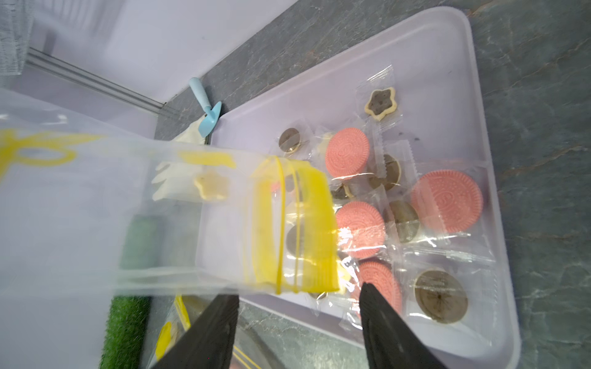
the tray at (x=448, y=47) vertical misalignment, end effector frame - up: 103 mm
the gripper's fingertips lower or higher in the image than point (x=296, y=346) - higher
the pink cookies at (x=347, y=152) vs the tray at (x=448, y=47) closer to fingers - the pink cookies
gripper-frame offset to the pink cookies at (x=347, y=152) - right: 47 mm, up: 21 mm and forward: 125 mm
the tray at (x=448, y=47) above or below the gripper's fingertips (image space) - above
